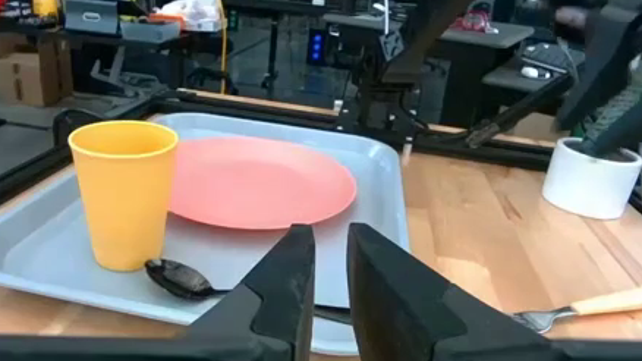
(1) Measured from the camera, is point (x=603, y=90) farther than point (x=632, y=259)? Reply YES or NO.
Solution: NO
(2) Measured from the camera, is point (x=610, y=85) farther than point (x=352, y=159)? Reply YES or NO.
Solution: NO
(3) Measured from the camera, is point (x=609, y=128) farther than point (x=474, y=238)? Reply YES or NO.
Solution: NO
